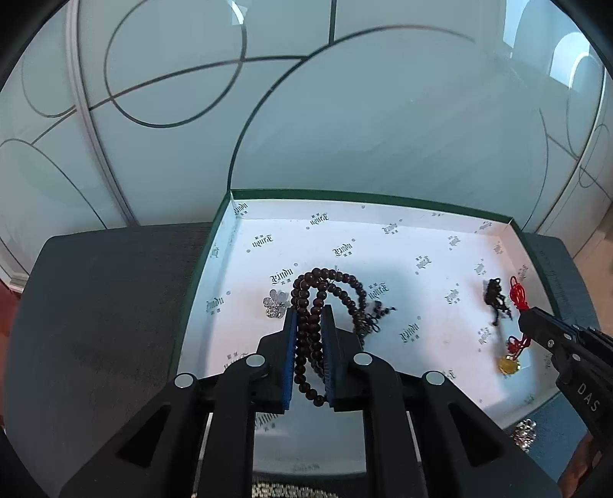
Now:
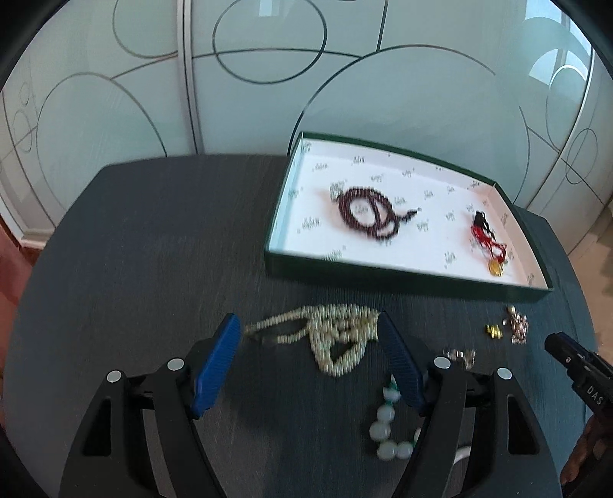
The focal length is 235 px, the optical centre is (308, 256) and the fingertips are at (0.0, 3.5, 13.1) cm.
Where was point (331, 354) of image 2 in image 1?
out of view
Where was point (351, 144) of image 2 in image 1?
[304, 200]
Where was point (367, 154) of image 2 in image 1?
[330, 209]
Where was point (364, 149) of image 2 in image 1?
[324, 203]
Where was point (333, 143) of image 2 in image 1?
[279, 201]
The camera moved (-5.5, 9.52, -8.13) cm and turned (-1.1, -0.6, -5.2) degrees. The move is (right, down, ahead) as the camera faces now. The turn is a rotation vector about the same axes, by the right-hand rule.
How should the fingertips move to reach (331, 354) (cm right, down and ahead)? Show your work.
Match in image 1: out of view, so can't triangulate
Depth by eye ≈ 15.3 cm
Right of the camera ≈ 1.6 cm
Down from the camera ≈ 6.9 cm
Offset = (right, down, depth) - fingertips = (1.6, 6.9, 15.3) - (0.0, 3.5, 13.1) = (1.6, 3.4, 2.2) cm
Between the fingers? no
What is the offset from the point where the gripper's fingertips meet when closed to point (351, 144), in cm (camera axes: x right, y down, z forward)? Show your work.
Match in image 1: (304, 200)
Lens distortion: too large to triangulate
Depth by eye ≈ 29.2 cm
Right of the camera ≈ 5.8 cm
Down from the camera ≈ -15.2 cm
Offset = (right, down, depth) - fingertips = (5.8, -15.2, 29.2) - (0.0, 3.5, 13.1) = (5.8, -18.7, 16.1) cm
Between the fingers? no
